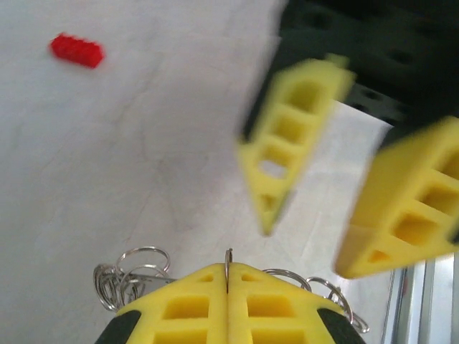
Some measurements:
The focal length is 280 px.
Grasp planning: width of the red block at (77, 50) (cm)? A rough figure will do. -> About 3 cm
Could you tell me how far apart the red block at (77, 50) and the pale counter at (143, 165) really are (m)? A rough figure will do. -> About 0.21 m
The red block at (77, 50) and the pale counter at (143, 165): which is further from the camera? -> The red block
